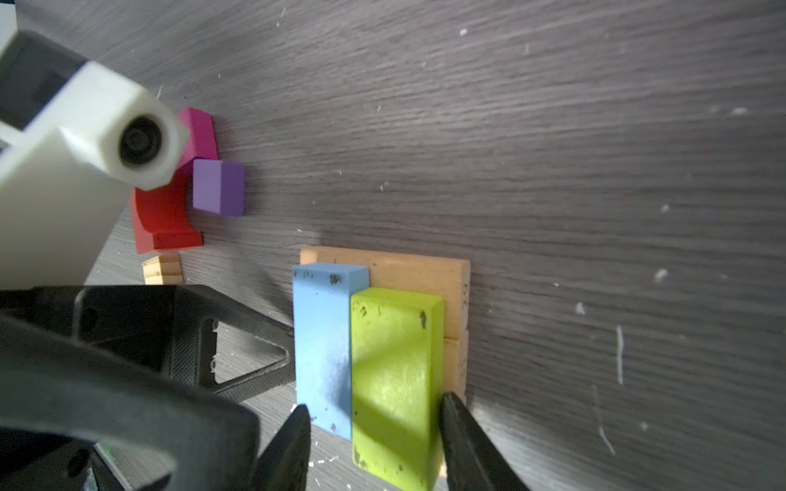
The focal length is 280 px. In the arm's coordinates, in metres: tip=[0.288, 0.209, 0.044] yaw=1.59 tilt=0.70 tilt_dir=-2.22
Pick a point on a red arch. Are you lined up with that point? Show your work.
Red arch: at (162, 221)
Where the gripper would land, going straight down: (375, 403)
Offset right in the picture ≈ -0.176 m
Offset up in the picture ≈ 0.062 m
Picture right, in the arm's axes = (cos(yaw), sin(yaw)) = (cos(1.59), sin(1.59)) = (-0.019, 1.000)
Picture up, in the arm's axes = (-sin(yaw), cos(yaw)) = (-1.000, -0.019)
Move = offset right * picture right + offset up * picture up = -0.176 * (-0.019, 1.000) + 0.062 * (-1.000, -0.019) = (-0.059, -0.177) m
Target = tip + move = (0.288, 0.209) + (-0.059, -0.177) = (0.229, 0.032) m
Length of the move = sqrt((-0.059)^2 + (-0.177)^2) = 0.187 m
Lined up (within 0.02 m)? 0.187 >= 0.02, so no
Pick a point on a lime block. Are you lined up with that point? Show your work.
Lime block: at (391, 373)
Where the gripper would land, going straight down: (375, 403)
Offset right in the picture ≈ 0.006 m
Offset up in the picture ≈ 0.012 m
Picture right, in the arm's axes = (cos(yaw), sin(yaw)) = (cos(1.59), sin(1.59)) = (-0.019, 1.000)
Picture up, in the arm's axes = (-sin(yaw), cos(yaw)) = (-1.000, -0.019)
Move = offset right * picture right + offset up * picture up = 0.006 * (-0.019, 1.000) + 0.012 * (-1.000, -0.019) = (-0.012, 0.006) m
Target = tip + move = (0.288, 0.209) + (-0.012, 0.006) = (0.276, 0.215) m
Length of the move = sqrt((-0.012)^2 + 0.006^2) = 0.013 m
Lined up (within 0.02 m)? 0.013 < 0.02, so yes
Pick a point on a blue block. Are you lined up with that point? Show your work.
Blue block: at (324, 340)
Where the gripper would land, going straight down: (375, 403)
Offset right in the picture ≈ -0.023 m
Offset up in the picture ≈ 0.016 m
Picture right, in the arm's axes = (cos(yaw), sin(yaw)) = (cos(1.59), sin(1.59)) = (-0.019, 1.000)
Picture up, in the arm's axes = (-sin(yaw), cos(yaw)) = (-1.000, -0.019)
Move = offset right * picture right + offset up * picture up = -0.023 * (-0.019, 1.000) + 0.016 * (-1.000, -0.019) = (-0.016, -0.023) m
Target = tip + move = (0.288, 0.209) + (-0.016, -0.023) = (0.272, 0.186) m
Length of the move = sqrt((-0.016)^2 + (-0.023)^2) = 0.028 m
Lined up (within 0.02 m)? 0.028 >= 0.02, so no
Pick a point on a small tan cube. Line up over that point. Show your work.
Small tan cube: at (162, 269)
Where the gripper would land, going straight down: (375, 403)
Offset right in the picture ≈ -0.193 m
Offset up in the picture ≈ 0.031 m
Picture right, in the arm's axes = (cos(yaw), sin(yaw)) = (cos(1.59), sin(1.59)) = (-0.019, 1.000)
Picture up, in the arm's axes = (-sin(yaw), cos(yaw)) = (-1.000, -0.019)
Move = offset right * picture right + offset up * picture up = -0.193 * (-0.019, 1.000) + 0.031 * (-1.000, -0.019) = (-0.027, -0.194) m
Target = tip + move = (0.288, 0.209) + (-0.027, -0.194) = (0.261, 0.015) m
Length of the move = sqrt((-0.027)^2 + (-0.194)^2) = 0.196 m
Lined up before moving (within 0.02 m)? 0.196 >= 0.02, so no
